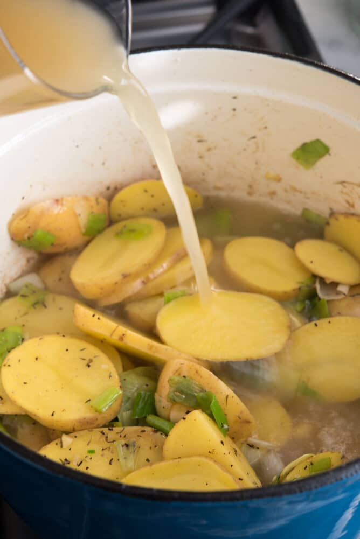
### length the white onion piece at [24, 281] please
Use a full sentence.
The length of the white onion piece at [24, 281] is about 0.017 meters.

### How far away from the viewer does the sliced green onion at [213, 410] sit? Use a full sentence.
In this image, the depth of the sliced green onion at [213, 410] is roughly 0.434 meters.

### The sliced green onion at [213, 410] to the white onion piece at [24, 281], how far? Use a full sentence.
The distance from the sliced green onion at [213, 410] to the white onion piece at [24, 281] is 0.131 meters.

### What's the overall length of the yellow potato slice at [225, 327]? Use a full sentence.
A ruler laid along the yellow potato slice at [225, 327] would read about 0.063 meters.

